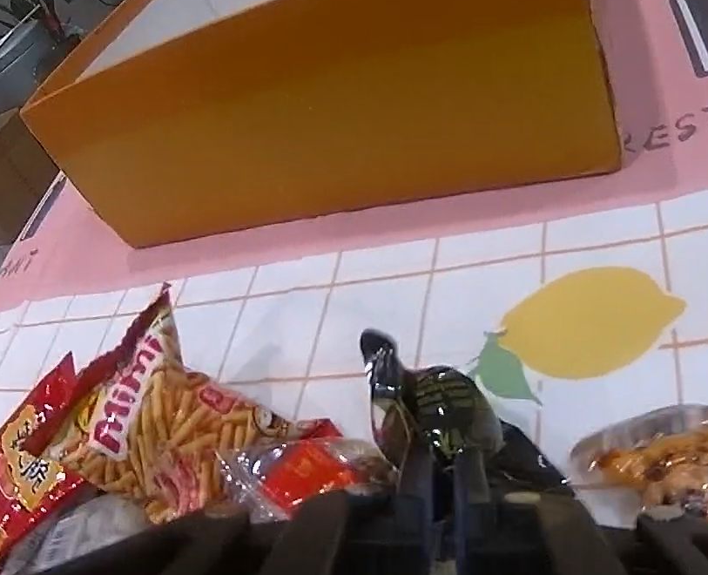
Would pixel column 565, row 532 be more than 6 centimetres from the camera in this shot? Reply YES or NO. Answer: YES
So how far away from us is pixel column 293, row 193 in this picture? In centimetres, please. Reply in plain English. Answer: From the viewpoint of this photo, pixel column 293, row 193 is 32.4 centimetres away.
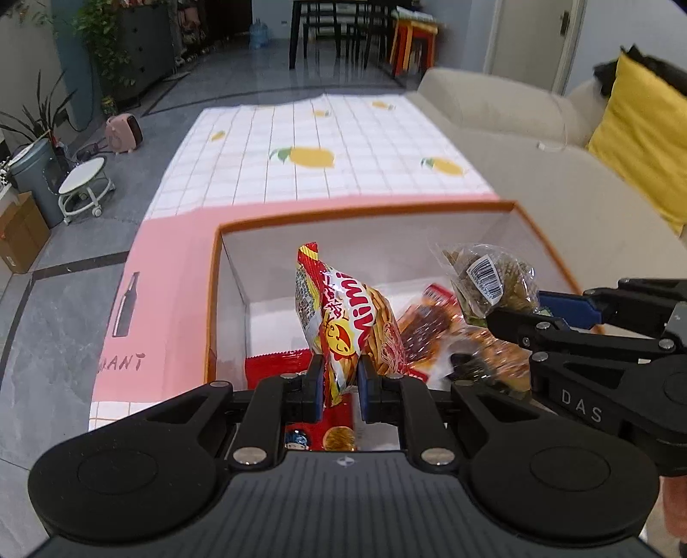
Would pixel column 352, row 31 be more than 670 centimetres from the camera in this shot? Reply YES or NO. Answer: NO
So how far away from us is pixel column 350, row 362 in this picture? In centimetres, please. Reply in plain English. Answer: From the viewpoint of this photo, pixel column 350, row 362 is 14.1 centimetres away.
